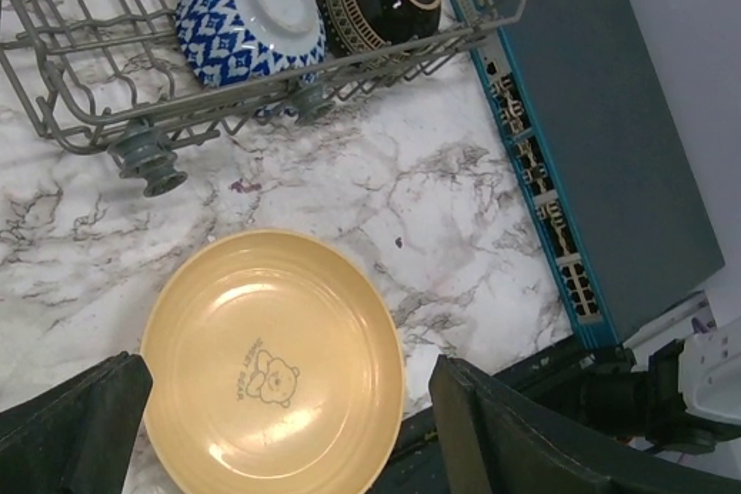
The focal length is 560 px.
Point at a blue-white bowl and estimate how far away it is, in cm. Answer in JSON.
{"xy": [247, 17], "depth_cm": 37.1}
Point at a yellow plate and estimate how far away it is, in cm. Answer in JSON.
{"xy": [273, 356], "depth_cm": 39.7}
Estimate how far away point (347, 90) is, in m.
0.483
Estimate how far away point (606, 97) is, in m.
0.629
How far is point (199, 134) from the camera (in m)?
0.362
